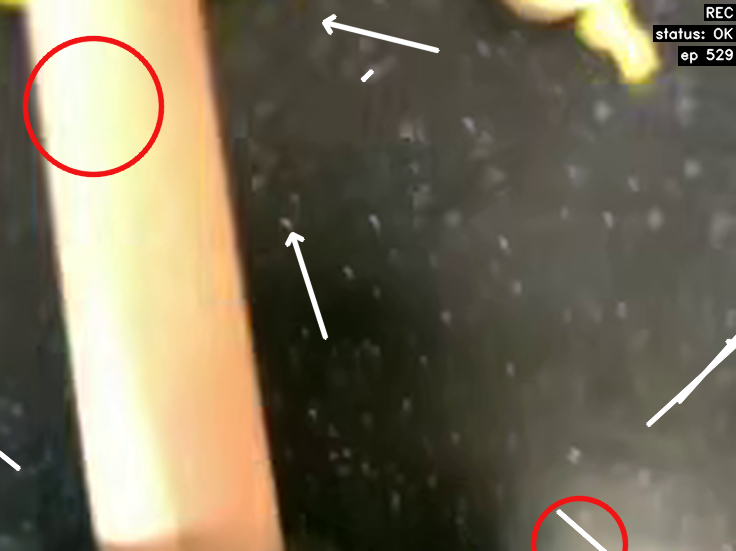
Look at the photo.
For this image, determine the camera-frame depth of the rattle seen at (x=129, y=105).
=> Approximately 8.0 cm
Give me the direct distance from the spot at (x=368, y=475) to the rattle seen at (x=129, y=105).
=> Approximately 4.1 cm
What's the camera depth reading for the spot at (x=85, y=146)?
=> Approximately 8.0 cm
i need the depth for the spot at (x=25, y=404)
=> Approximately 9.8 cm
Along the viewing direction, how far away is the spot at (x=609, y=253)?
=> Approximately 10.3 cm
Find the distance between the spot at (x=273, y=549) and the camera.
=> Approximately 8.8 cm
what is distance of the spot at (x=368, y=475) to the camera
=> Approximately 10.1 cm
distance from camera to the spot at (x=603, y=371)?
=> Approximately 10.3 cm
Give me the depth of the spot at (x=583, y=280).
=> Approximately 10.3 cm
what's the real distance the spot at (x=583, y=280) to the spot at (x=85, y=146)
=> Approximately 4.7 cm
